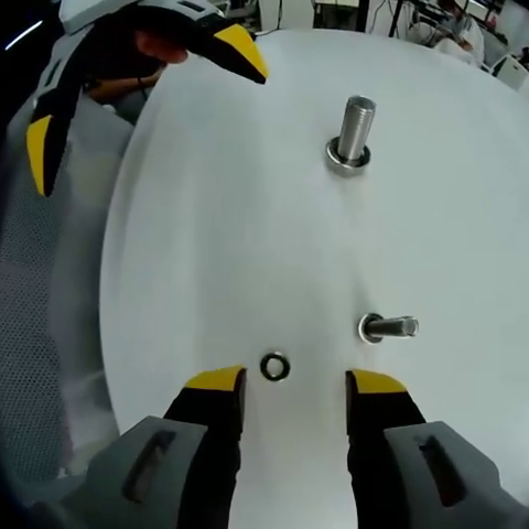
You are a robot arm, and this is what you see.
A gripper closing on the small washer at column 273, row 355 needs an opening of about 0.7 inches.
